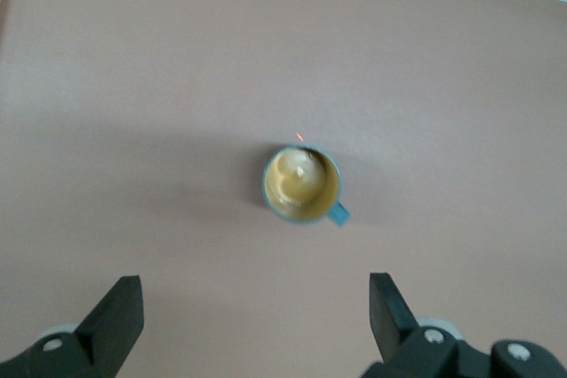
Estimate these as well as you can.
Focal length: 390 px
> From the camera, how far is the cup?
491 mm.
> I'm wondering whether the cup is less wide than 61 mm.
No.
